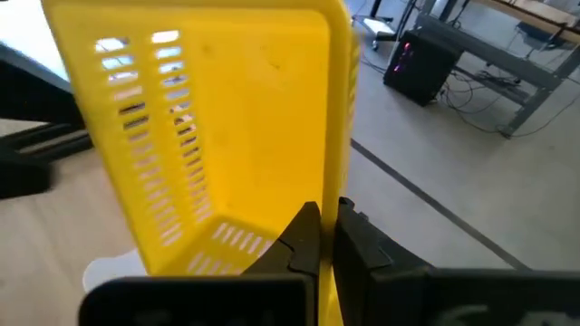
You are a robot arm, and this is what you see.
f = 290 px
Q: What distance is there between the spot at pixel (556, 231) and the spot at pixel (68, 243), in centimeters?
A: 259.2 centimeters
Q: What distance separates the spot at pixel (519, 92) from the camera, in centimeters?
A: 269.2 centimeters
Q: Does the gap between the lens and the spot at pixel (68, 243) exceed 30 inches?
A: no
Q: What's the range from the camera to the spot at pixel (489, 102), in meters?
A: 2.975 meters
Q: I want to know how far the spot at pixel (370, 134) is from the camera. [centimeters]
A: 220.7 centimeters
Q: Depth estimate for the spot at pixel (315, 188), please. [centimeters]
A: 18.2 centimeters
